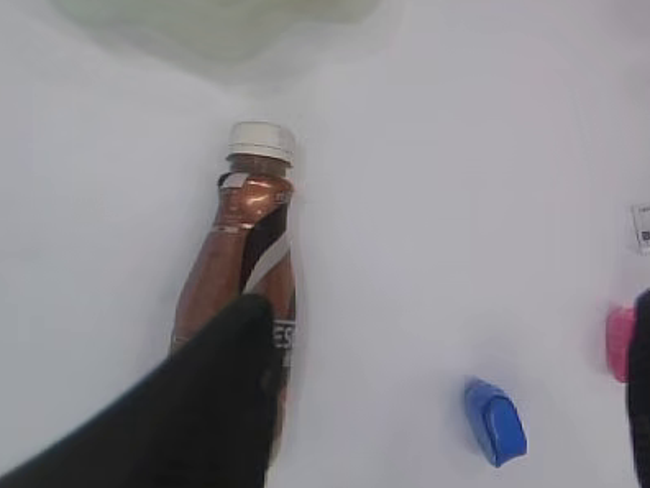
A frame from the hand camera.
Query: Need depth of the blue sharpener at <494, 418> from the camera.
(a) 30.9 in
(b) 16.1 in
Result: b
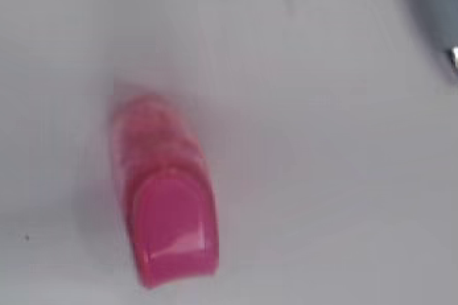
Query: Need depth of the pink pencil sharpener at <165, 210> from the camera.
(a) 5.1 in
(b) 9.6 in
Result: a
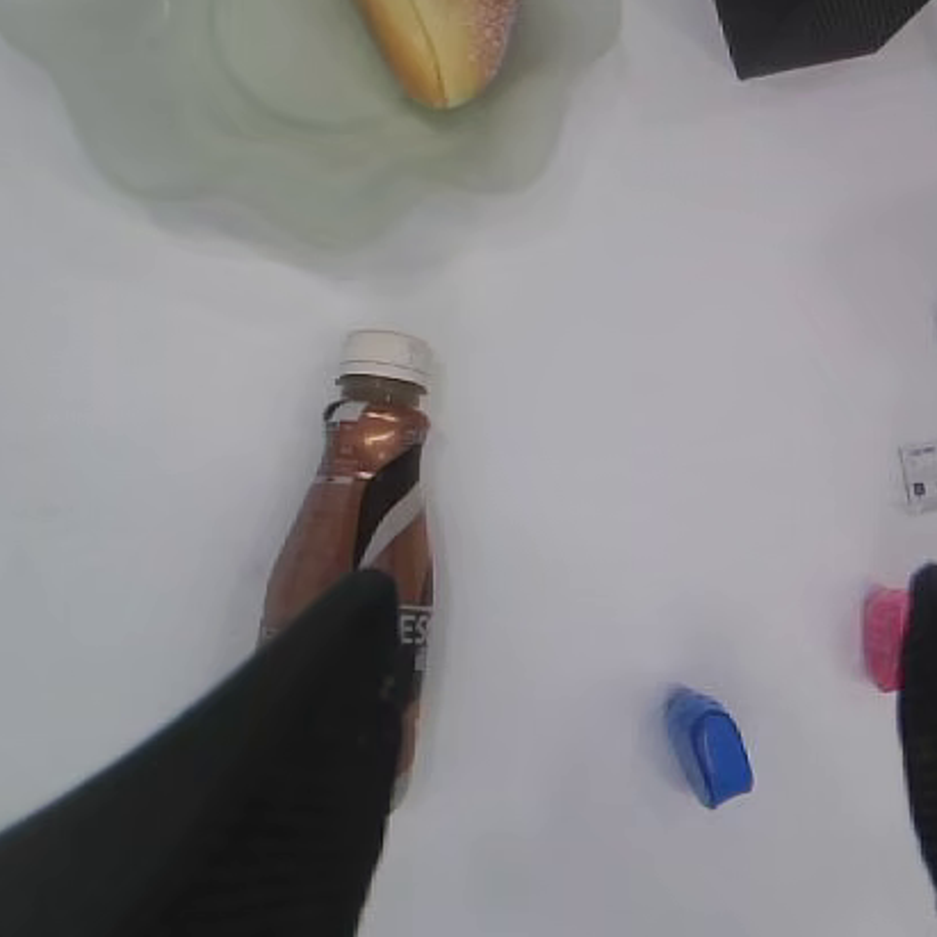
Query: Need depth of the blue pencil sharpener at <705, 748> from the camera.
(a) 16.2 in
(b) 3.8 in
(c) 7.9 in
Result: a
